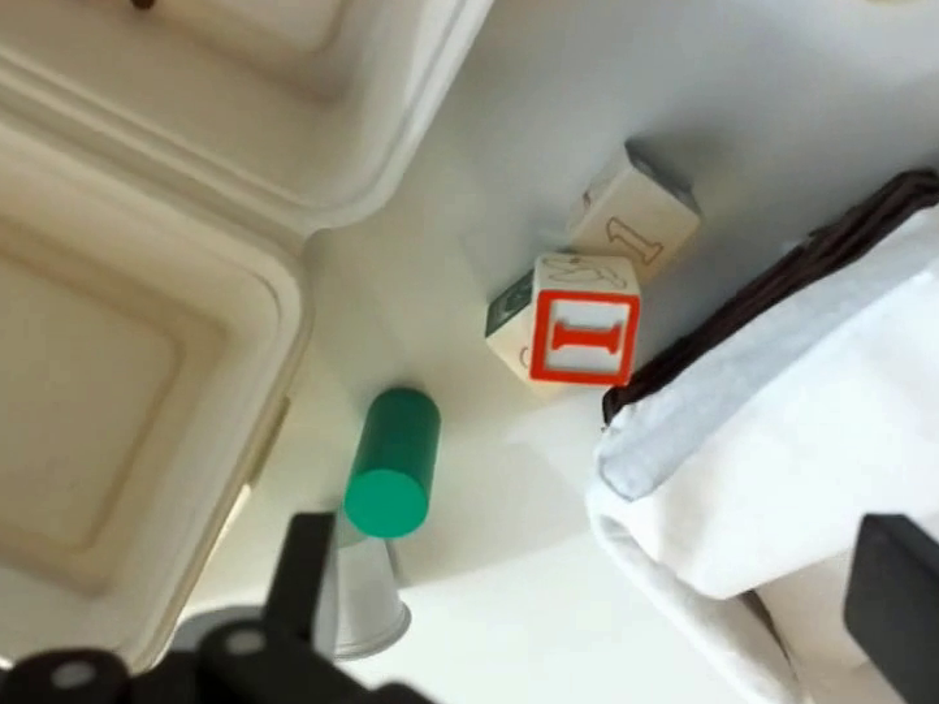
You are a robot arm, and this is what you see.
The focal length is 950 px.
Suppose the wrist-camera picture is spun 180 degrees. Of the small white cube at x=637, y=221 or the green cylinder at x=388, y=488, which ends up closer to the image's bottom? the small white cube
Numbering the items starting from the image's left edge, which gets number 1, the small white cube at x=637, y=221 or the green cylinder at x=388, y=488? the green cylinder
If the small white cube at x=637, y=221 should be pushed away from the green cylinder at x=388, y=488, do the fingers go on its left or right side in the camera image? left
